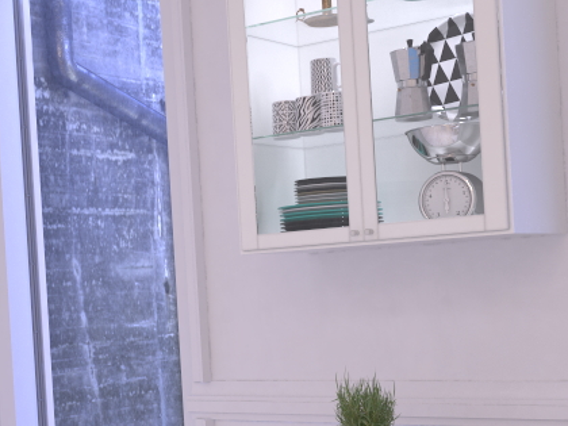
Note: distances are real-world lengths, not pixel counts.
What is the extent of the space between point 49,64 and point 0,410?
4.70 ft

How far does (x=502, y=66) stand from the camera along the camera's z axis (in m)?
3.13

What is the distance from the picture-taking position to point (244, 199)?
3.52 metres

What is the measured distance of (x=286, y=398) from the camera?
3876mm

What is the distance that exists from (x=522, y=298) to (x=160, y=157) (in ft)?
6.94

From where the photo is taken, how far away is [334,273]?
12.5 ft

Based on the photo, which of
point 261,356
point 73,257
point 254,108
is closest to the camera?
point 254,108

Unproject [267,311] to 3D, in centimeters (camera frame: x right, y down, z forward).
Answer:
(-6, 32, 394)

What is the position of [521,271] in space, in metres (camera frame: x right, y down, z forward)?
(0.66, 0.17, 3.50)

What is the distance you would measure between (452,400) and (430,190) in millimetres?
718

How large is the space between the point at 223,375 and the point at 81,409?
1082 millimetres

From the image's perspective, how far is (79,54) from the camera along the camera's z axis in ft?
16.4

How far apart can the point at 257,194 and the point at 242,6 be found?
54 cm

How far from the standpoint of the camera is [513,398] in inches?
137

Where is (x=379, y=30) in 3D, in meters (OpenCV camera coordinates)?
(0.25, -0.48, 3.31)

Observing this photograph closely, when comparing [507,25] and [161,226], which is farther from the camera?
[161,226]

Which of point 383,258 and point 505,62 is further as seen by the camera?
point 383,258

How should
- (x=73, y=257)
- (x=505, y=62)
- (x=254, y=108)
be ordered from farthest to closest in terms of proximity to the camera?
(x=73, y=257) → (x=254, y=108) → (x=505, y=62)

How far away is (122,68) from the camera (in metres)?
5.11

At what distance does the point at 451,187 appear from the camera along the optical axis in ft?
10.5

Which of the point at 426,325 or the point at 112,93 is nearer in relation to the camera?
the point at 426,325

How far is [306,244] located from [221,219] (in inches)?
27.3

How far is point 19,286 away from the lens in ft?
15.4
